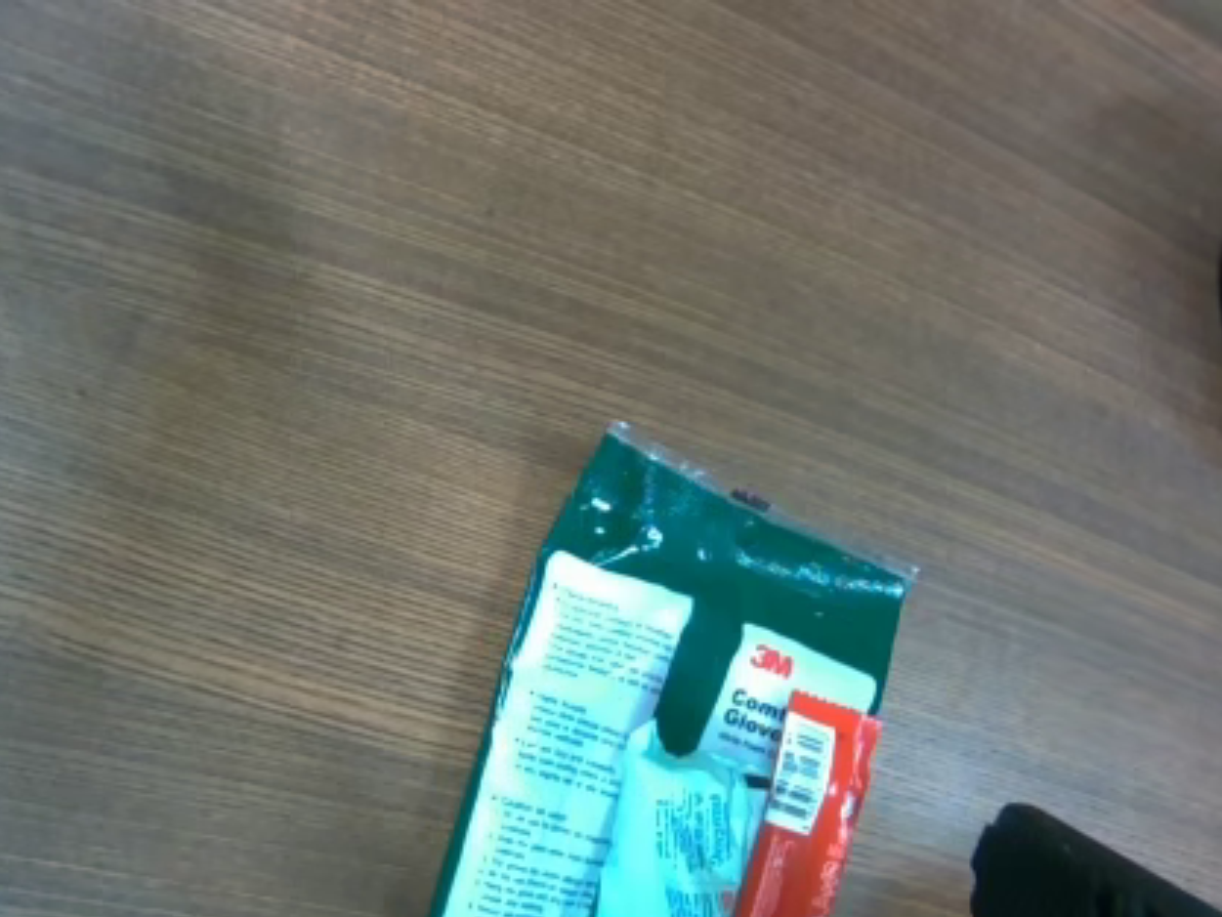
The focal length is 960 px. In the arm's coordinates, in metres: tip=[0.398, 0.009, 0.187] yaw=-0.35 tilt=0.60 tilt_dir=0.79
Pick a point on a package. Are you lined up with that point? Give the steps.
Package: pixel (690, 810)
Where the gripper would land if lowered straight down: (296, 691)
Gap right in the picture ≈ 0.120 m
Gap up in the picture ≈ -0.037 m
Picture right, in the arm's axes = (cos(yaw), sin(yaw)) = (cos(-0.35), sin(-0.35)) = (0.939, -0.343)
Picture up, in the arm's axes = (-sin(yaw), cos(yaw)) = (0.343, 0.939)
Move = gap right × picture right + gap up × picture up = 0.120 × (0.939, -0.343) + (-0.037) × (0.343, 0.939) = (0.100, -0.076) m
Target = tip + move = (0.398, 0.009) + (0.100, -0.076) = (0.498, -0.067) m
Length of the move = √(0.100² + (-0.076)²) = 0.126 m
Lined up (within 0.02 m)? 0.126 ≥ 0.02, so no
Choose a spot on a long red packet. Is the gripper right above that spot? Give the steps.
Long red packet: pixel (833, 733)
Where the gripper would land if lowered straight down: (296, 691)
Gap right in the picture ≈ 0.180 m
Gap up in the picture ≈ -0.016 m
Picture right, in the arm's axes = (cos(yaw), sin(yaw)) = (cos(-0.35), sin(-0.35)) = (0.939, -0.343)
Picture up, in the arm's axes = (-sin(yaw), cos(yaw)) = (0.343, 0.939)
Move = gap right × picture right + gap up × picture up = 0.180 × (0.939, -0.343) + (-0.016) × (0.343, 0.939) = (0.164, -0.077) m
Target = tip + move = (0.398, 0.009) + (0.164, -0.077) = (0.562, -0.068) m
Length of the move = √(0.164² + (-0.077)²) = 0.181 m
Lined up (within 0.02 m)? 0.181 ≥ 0.02, so no
